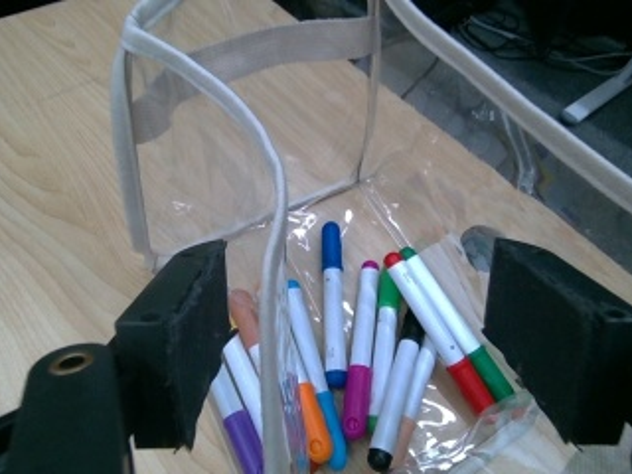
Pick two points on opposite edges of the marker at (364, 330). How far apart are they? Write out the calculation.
True size ≈ 13.4 cm
Edge pixels: (352, 439), (372, 261)
Size in pixels = √((372 − 352)² + (439 − 261)²) = 179 px
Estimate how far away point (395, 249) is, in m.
0.372
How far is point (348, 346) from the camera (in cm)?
32.0
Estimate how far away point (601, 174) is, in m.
0.148
